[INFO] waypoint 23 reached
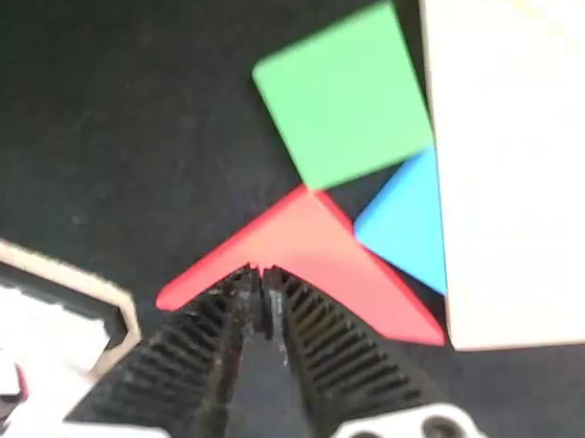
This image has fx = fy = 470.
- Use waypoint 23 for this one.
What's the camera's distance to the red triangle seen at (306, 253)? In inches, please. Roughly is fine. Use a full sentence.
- The camera's distance to the red triangle seen at (306, 253) comes out to 6 inches.
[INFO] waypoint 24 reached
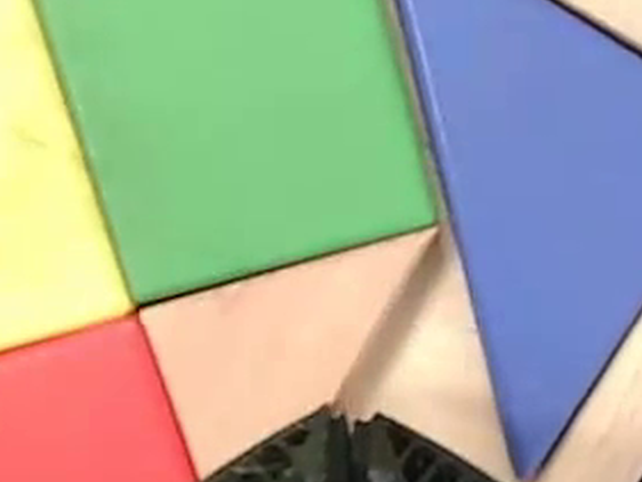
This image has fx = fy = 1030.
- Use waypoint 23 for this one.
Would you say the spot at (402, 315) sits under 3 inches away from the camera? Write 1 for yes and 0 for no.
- 0
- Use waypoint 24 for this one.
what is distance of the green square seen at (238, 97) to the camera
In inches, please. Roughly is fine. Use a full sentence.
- The camera depth at the green square seen at (238, 97) is 5 inches.
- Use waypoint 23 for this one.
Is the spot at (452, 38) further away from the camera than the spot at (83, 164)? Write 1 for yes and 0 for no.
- 0
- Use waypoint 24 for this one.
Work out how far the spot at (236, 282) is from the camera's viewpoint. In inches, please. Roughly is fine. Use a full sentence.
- The spot at (236, 282) sits 5 inches from the camera.
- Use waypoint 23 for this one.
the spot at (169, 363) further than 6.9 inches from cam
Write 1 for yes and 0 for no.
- 0
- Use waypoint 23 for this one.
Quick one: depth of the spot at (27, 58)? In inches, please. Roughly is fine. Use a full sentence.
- Seen from the camera, the spot at (27, 58) lies at a depth of 5 inches.
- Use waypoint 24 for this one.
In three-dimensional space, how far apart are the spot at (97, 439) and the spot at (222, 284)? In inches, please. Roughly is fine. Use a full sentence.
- The distance from the spot at (97, 439) to the spot at (222, 284) is 1 inch.
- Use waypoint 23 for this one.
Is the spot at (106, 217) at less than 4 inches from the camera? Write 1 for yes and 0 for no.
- 0
